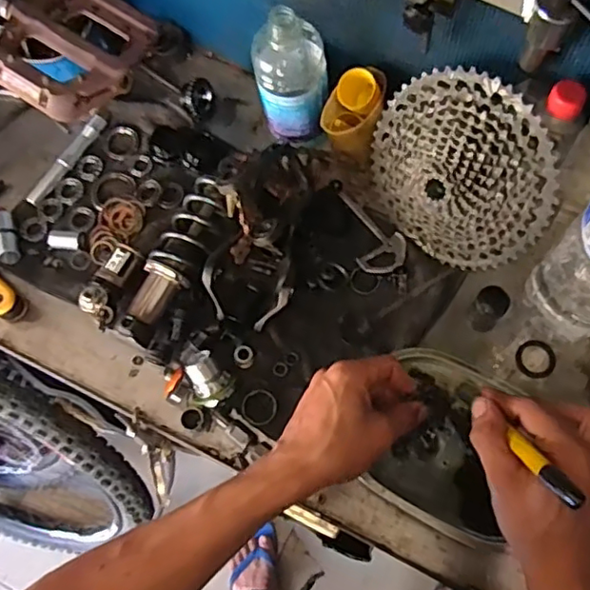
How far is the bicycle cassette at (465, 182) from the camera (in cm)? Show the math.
Endpoints: (463, 68), (463, 270)
Real size ≈ 19.7 cm
Size in pixels = 270 - 68 = 202 px
Focal length ≈ 600 px
Depth = focal length × real size / size in pixels = 600 × 19.7 / 202 = 58.5 cm
